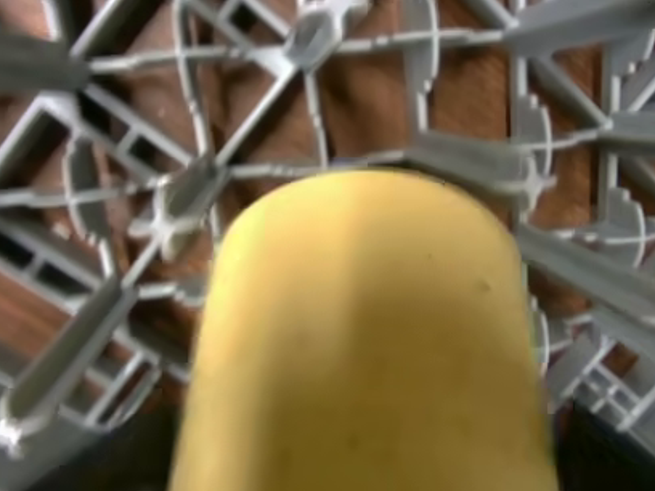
**How far are pixel <7, 241> and the yellow cup at <360, 353> from each other?**
5.9 inches

**How long would a straight line from pixel <256, 393> to pixel <403, 267> be?**
1.2 inches

**Camera-to-pixel <403, 267> range?**
3.4 inches

**What distance is the yellow cup at <360, 353> from the camera at?**
3.1 inches

**Pixel <158, 297> to pixel <333, 357>, how far?**
5.2 inches

